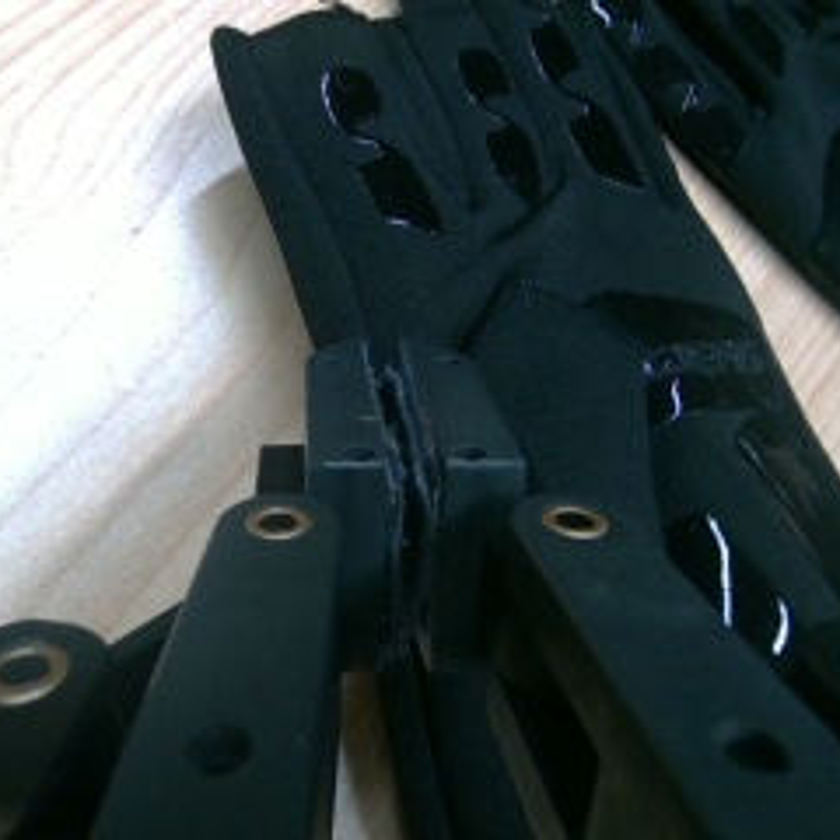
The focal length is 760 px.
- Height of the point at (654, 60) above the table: 0.0 cm.
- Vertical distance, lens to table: 11.4 cm.
